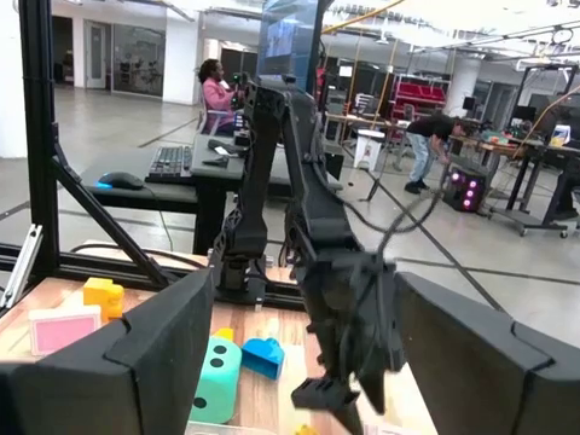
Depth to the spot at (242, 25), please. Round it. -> 213 inches
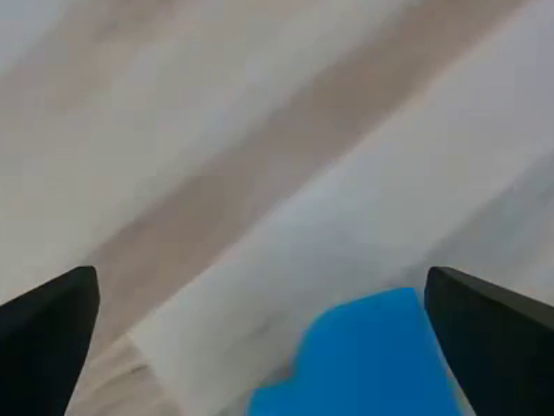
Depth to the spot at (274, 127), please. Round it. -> 7 inches
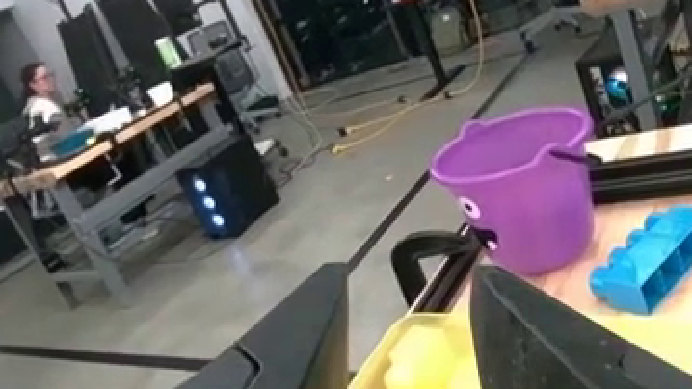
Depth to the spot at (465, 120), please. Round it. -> 163 inches
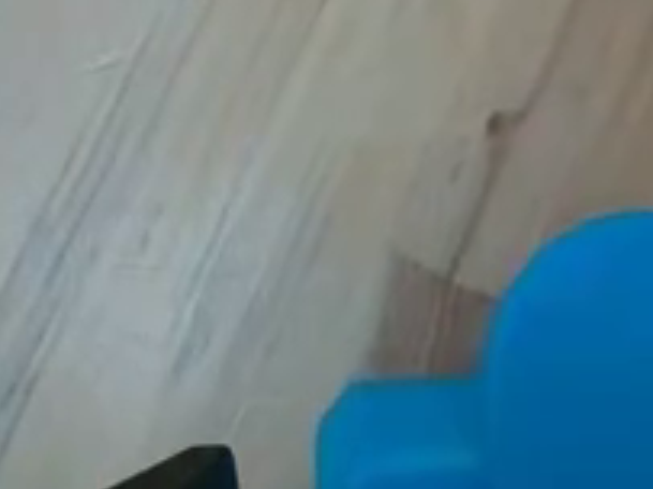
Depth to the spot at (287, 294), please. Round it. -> 6 inches
